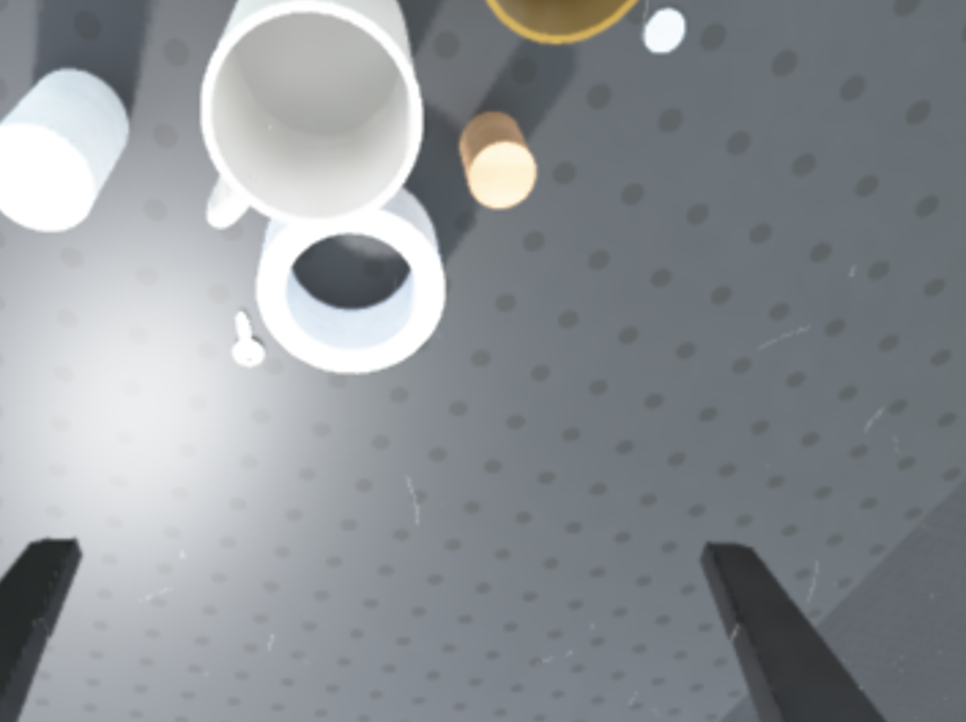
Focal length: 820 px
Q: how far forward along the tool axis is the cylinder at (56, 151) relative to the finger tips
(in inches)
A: 10.7 in or so.
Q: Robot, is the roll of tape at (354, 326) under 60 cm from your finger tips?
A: yes
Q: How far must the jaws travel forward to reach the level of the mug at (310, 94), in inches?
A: 14.0 in in the pointing direction.
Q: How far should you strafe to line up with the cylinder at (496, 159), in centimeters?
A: My estimate is 5.1 cm to the right.
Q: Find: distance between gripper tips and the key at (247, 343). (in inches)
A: About 16.1 in straight-line.
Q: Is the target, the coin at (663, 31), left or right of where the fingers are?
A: I'm going with right.
